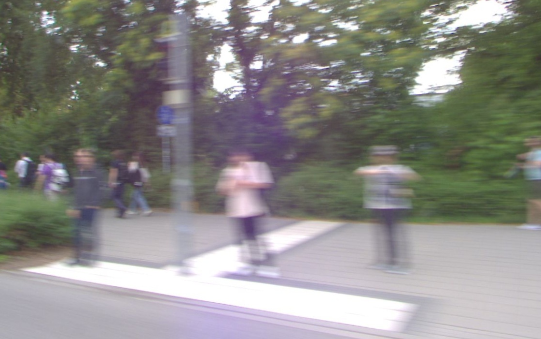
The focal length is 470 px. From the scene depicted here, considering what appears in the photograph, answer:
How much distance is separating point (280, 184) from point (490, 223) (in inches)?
191

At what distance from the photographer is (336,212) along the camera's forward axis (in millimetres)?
11348

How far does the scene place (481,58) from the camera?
16064mm

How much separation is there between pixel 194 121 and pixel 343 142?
4.76m

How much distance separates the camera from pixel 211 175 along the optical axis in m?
13.8

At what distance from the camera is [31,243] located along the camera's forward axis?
26.4 feet

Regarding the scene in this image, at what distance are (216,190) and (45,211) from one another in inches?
217

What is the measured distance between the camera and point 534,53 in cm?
1579

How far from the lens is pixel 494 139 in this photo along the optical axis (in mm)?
11195

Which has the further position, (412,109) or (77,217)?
(412,109)

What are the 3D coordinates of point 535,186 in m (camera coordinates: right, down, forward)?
(5.26, 0.32, 9.61)

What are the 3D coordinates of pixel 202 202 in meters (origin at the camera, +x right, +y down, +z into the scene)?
(-1.90, 0.88, 13.13)

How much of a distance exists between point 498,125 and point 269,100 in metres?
5.68

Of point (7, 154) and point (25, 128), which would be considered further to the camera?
point (7, 154)

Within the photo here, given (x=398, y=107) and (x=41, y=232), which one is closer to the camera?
(x=41, y=232)

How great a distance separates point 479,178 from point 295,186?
13.9 ft

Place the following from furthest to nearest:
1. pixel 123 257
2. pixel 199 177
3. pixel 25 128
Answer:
pixel 25 128 → pixel 199 177 → pixel 123 257

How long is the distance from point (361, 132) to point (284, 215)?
115 inches

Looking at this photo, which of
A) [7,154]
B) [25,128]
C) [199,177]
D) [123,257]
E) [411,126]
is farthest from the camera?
[7,154]

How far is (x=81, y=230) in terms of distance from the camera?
7.14 m

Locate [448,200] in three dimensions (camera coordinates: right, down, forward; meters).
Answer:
(3.93, 0.66, 10.66)

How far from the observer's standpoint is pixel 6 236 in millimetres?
7951

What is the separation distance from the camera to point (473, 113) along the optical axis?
11.7 m
